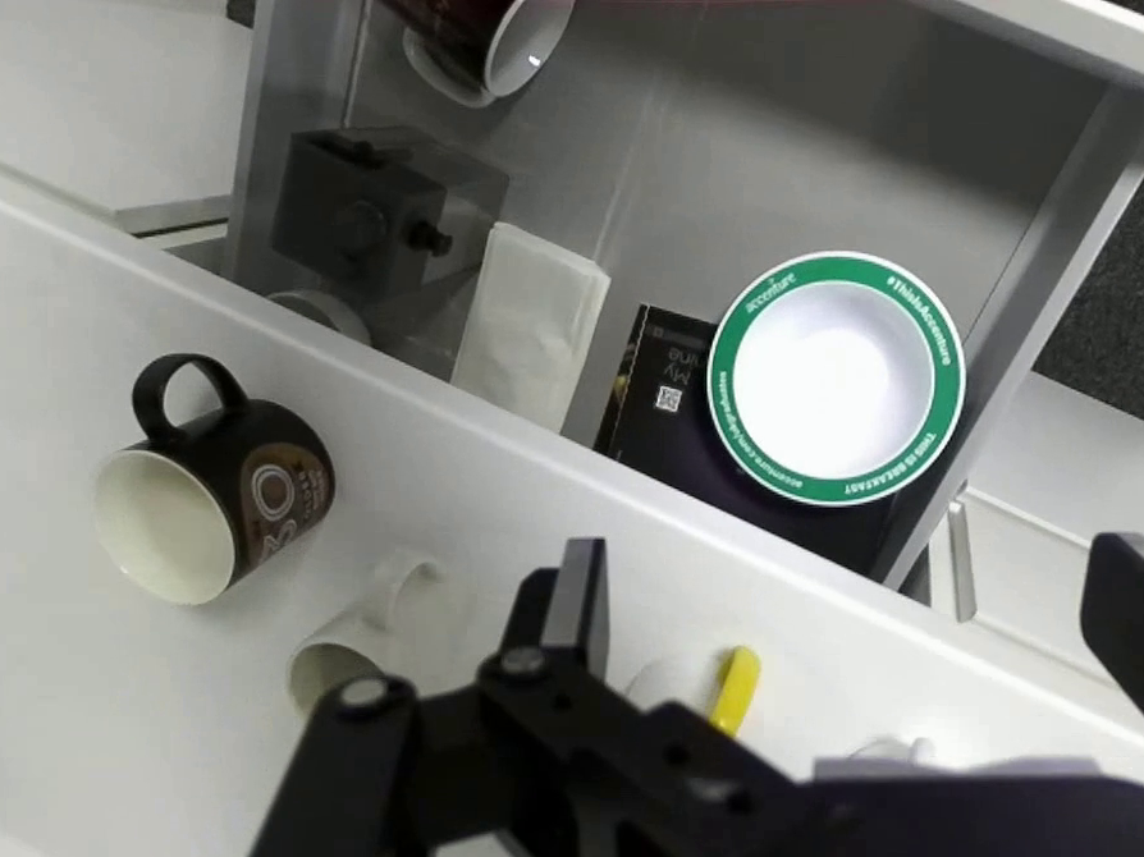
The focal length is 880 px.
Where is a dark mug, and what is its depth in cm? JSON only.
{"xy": [213, 490], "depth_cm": 43.9}
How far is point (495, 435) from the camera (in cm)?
48.8
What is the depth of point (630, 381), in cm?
65.1
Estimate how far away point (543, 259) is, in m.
0.63
